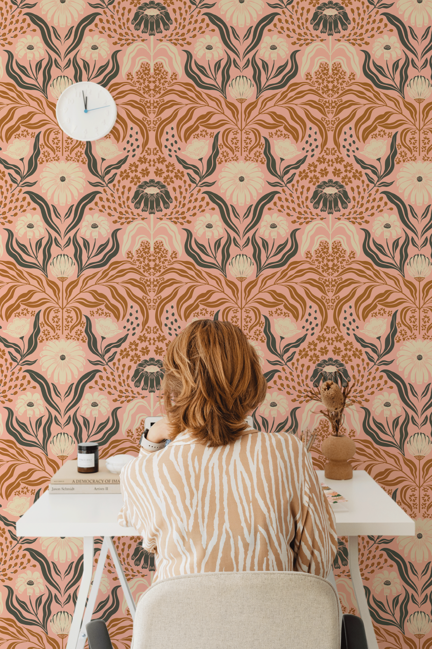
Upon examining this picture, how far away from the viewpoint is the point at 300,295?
203cm

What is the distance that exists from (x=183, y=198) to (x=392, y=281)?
2.76ft

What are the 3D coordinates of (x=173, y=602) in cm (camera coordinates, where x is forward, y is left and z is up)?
(83, 7, -43)

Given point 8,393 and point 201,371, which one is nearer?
point 201,371

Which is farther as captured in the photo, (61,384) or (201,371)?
(61,384)

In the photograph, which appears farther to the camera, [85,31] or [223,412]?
[85,31]

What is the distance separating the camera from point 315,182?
202cm

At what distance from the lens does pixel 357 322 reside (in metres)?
2.03

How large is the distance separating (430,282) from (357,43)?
0.93 metres

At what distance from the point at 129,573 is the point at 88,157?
1.56 meters

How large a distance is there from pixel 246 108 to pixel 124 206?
583 millimetres

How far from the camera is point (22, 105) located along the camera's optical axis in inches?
79.4

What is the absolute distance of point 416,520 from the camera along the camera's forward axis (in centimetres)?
203

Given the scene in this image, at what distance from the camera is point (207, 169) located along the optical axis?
202cm

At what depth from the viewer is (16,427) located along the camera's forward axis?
2029mm

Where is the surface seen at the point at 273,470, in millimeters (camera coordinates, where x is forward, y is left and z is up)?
(1033, -111, -280)

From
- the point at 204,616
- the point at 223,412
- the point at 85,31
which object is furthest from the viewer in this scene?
the point at 85,31

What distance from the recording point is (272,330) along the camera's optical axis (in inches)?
79.8

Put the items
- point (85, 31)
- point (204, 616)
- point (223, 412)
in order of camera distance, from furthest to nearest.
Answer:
point (85, 31)
point (223, 412)
point (204, 616)

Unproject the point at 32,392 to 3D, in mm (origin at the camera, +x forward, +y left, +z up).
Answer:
(2027, 690, -254)

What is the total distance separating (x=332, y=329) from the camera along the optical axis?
2.03 metres

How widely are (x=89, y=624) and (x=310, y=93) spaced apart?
1838 millimetres

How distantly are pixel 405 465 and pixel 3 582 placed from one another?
1571 mm
